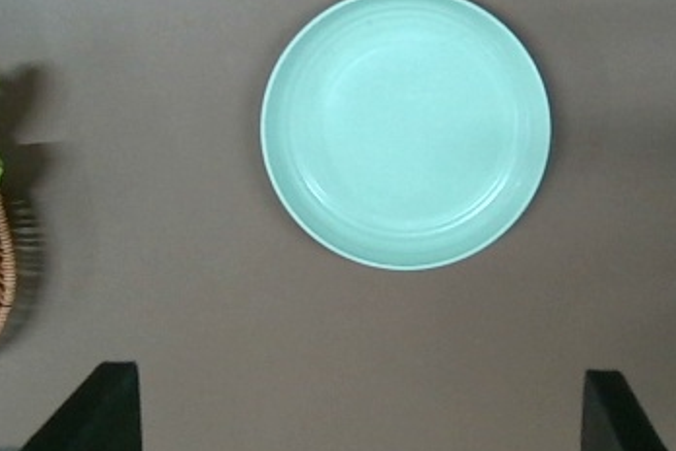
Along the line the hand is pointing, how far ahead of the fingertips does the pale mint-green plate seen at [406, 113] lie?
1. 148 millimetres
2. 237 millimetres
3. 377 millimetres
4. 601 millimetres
3
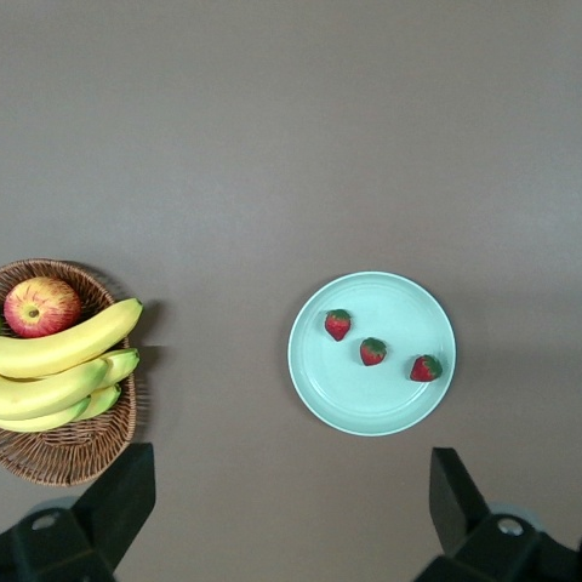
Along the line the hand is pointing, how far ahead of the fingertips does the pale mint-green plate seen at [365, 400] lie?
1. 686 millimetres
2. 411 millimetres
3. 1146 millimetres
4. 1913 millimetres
2
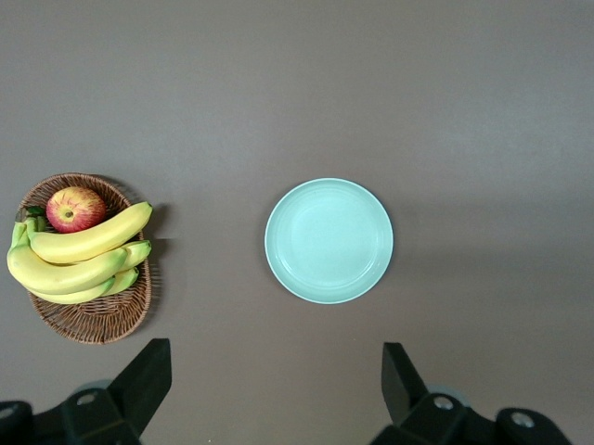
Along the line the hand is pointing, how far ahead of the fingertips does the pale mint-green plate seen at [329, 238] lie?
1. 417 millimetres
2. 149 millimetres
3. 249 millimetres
1
